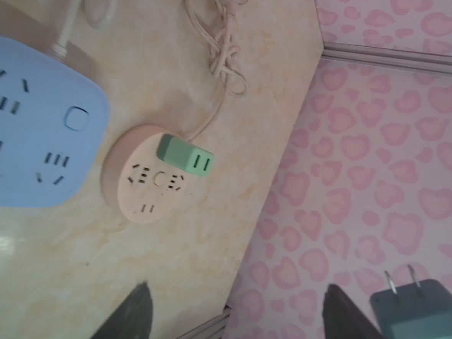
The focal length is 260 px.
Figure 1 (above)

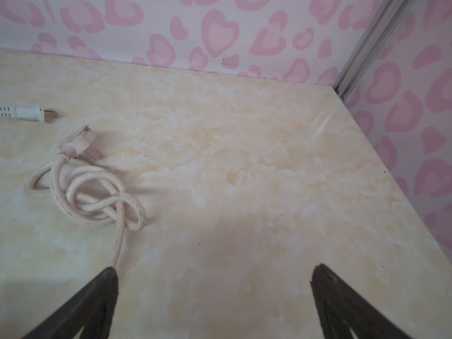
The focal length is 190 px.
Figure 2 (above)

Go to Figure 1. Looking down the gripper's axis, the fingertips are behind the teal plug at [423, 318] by 0.022 metres.
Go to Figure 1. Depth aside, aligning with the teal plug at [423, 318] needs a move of 0.099 metres to the right and 0.045 metres down.
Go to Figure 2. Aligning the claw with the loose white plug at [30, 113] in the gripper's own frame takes 0.229 metres to the left and 0.037 metres up.
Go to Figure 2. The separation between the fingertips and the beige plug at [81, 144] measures 0.193 metres.
